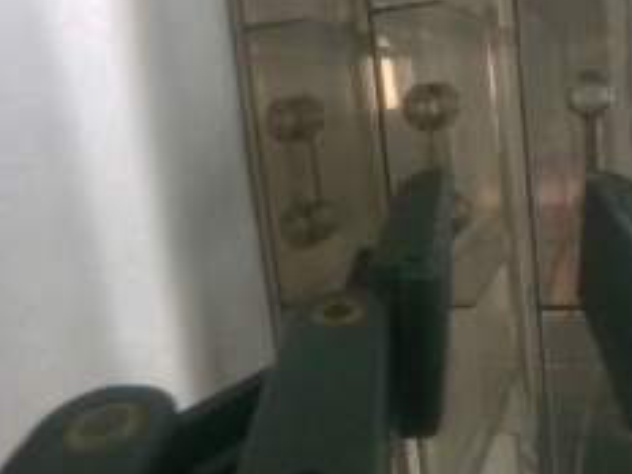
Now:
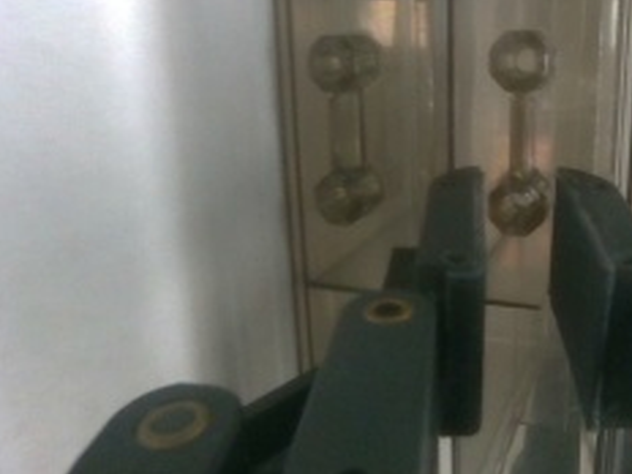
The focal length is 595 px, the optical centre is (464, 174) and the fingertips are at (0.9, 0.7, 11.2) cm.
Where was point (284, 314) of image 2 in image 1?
[265, 333]
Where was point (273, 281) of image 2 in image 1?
[253, 305]
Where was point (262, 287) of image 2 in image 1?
[244, 309]
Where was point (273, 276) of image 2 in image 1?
[253, 300]
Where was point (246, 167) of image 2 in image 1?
[223, 206]
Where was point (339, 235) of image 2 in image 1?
[303, 259]
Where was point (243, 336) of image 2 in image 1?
[230, 350]
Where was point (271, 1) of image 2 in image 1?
[235, 74]
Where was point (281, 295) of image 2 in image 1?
[261, 316]
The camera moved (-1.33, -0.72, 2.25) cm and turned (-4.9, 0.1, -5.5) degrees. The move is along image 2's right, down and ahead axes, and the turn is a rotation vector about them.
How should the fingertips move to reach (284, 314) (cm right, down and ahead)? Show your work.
Same point in image 1: (265, 333)
Lens distortion: small
With the camera's turn undone = (265, 333) rotated by (4.9, -0.1, 5.5) degrees = (256, 260)
Shift in y = 260 - 314 = -54 px
Pixels from centre = 260 - 174 = 86 px
Depth = (focal length * move down - pixels from centre * move ahead) / shift = (595 * (-0.72) - 86 * 2.25) / (-54) = (-428.4 - 193.5) / (-54) = -621.9 / (-54) = 11.5 cm
Right of the camera = (x - centre x) * depth / focal length = (284 - 464) * 11.5 / 595 = -3.5 cm
Down from the camera = (y - centre y) * depth / focal length = (314 - 174) * 11.5 / 595 = 2.7 cm
From the fingertips = (right, down, depth) - fingertips = (-3.5, 2.7, 11.5) - (0.9, 0.7, 11.2) = (-4.4, 2.0, 0.3) cm
Between the fingers? no
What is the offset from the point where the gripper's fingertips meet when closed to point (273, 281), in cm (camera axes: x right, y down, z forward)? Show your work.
Same point in image 1: (253, 305)
Lens distortion: small
With the camera's turn undone = (253, 305) rotated by (4.9, -0.1, 5.5) degrees = (246, 232)
Shift in y = 232 - 281 = -49 px
Pixels from centre = 232 - 174 = 58 px
Depth = (focal length * move down - pixels from centre * move ahead) / shift = (595 * (-0.72) - 58 * 2.25) / (-49) = (-428.4 - 130.5) / (-49) = -558.9 / (-49) = 11.4 cm
Right of the camera = (x - centre x) * depth / focal length = (273 - 464) * 11.4 / 595 = -3.7 cm
Down from the camera = (y - centre y) * depth / focal length = (281 - 174) * 11.4 / 595 = 2.1 cm
From the fingertips = (right, down, depth) - fingertips = (-3.7, 2.1, 11.4) - (0.9, 0.7, 11.2) = (-4.6, 1.4, 0.2) cm
Between the fingers? maybe
